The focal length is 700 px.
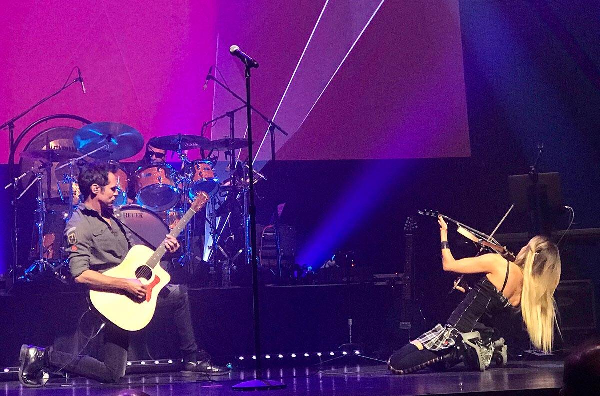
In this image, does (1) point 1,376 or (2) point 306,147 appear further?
(2) point 306,147

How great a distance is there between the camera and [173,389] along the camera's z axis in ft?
16.7

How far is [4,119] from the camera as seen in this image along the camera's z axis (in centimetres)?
808

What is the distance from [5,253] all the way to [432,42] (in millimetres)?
5523

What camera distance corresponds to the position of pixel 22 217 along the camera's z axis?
322 inches

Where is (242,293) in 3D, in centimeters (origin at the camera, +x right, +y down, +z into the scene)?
(-57, 94, 688)

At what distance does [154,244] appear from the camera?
802cm

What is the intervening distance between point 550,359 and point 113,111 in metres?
5.70

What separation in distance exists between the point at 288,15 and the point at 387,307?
11.5 feet

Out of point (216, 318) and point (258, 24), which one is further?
point (258, 24)

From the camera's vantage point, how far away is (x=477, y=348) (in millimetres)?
5590

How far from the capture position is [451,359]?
18.4 ft

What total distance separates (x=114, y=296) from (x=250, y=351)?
6.33ft

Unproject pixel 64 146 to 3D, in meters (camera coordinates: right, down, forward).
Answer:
(-2.80, -0.61, 8.25)

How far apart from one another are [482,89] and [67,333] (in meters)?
5.36

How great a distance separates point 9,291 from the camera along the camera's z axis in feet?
21.6

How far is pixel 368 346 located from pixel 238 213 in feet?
7.90

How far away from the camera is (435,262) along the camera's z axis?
8008 millimetres

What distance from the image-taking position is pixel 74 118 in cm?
842

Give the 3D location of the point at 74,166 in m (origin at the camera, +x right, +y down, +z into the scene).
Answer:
(-2.59, -0.36, 8.01)

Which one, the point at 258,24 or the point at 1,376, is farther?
the point at 258,24
